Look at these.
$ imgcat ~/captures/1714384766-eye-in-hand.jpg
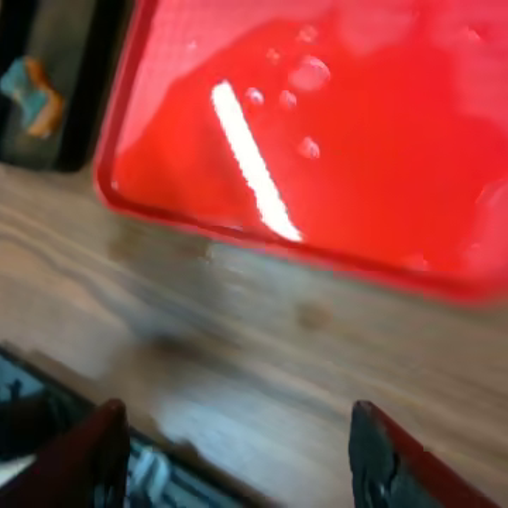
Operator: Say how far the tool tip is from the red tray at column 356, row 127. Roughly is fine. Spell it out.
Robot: Thirty-one centimetres
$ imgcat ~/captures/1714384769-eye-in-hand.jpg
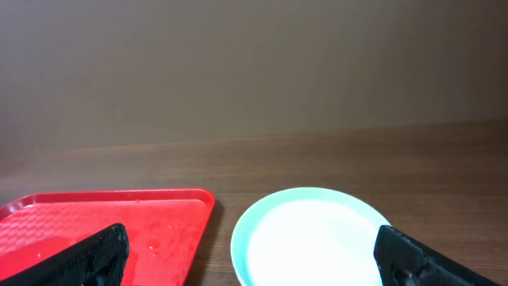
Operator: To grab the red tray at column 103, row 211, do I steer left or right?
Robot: Left
